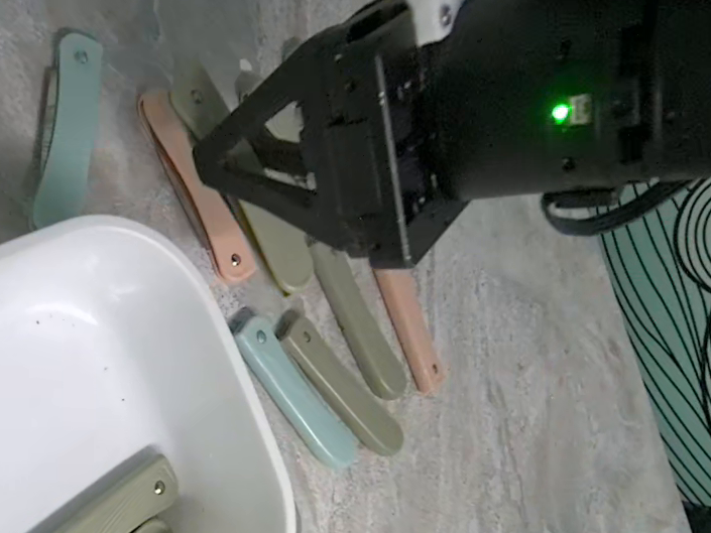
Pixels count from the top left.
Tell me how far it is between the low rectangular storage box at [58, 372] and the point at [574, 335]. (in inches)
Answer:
17.2 inches
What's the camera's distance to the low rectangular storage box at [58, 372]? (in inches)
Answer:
10.7 inches
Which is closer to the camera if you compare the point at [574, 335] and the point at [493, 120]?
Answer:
the point at [493, 120]
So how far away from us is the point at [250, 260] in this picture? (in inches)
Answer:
14.4 inches
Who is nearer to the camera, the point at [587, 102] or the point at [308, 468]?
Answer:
the point at [587, 102]
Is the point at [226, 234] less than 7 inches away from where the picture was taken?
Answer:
no
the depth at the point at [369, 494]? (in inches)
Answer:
15.6 inches
